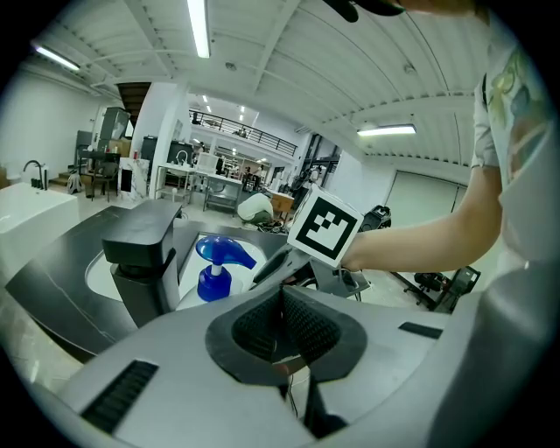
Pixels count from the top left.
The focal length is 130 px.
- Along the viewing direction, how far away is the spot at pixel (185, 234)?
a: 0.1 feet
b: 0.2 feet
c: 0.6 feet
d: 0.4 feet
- c
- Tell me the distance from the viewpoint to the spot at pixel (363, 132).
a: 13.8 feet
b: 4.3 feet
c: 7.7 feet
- c
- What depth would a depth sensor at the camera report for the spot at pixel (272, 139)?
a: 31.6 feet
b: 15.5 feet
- b
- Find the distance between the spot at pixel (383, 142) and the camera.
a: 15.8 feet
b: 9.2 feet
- b
